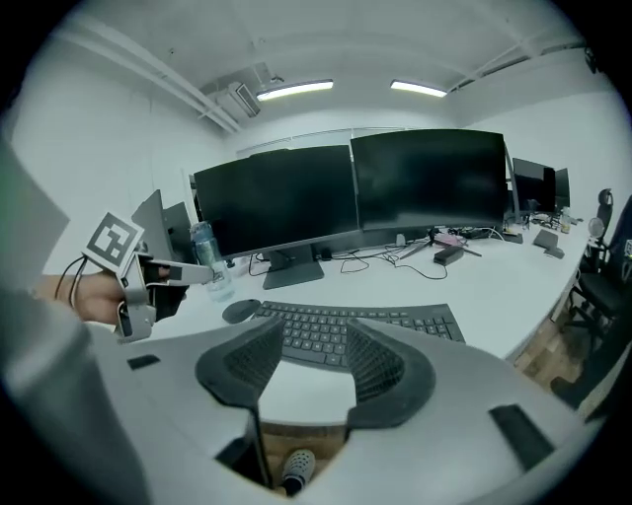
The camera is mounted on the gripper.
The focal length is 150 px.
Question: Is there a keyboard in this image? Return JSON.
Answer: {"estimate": true}

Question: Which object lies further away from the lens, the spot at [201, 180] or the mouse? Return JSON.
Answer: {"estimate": "spot at [201, 180]"}

